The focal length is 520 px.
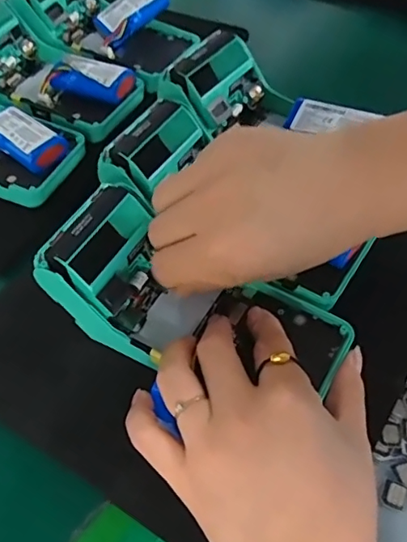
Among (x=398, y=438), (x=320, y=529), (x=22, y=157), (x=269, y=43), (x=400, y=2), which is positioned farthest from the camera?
(x=269, y=43)

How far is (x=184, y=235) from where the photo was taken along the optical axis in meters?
0.257

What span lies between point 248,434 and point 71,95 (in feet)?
1.127

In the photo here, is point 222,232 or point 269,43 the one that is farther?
point 269,43

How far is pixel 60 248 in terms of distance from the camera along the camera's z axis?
27.5cm

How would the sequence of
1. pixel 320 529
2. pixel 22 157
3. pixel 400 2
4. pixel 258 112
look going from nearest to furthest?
1. pixel 320 529
2. pixel 22 157
3. pixel 258 112
4. pixel 400 2

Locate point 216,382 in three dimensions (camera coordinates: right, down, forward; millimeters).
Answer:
(6, 52, 239)

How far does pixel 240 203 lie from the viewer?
0.240 meters

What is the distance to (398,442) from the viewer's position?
0.289 metres

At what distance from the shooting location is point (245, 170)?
0.240 meters

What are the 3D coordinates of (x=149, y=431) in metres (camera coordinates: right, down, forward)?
(-0.026, 0.076, 0.237)

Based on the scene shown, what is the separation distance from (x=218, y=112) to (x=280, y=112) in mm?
69

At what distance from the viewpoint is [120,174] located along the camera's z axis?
1.063 feet

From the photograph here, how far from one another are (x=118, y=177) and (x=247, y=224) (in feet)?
0.383

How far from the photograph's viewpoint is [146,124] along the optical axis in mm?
333

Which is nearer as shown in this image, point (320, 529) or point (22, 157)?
point (320, 529)

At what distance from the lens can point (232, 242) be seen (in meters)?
0.244

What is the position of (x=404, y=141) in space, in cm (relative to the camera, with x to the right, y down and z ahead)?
(8.7, -5.6, 23.8)

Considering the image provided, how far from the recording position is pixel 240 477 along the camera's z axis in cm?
21.4

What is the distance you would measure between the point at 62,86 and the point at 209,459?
348mm

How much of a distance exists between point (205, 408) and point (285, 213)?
0.316 feet

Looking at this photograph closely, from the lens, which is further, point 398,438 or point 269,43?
point 269,43

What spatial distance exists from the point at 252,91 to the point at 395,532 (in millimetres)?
313
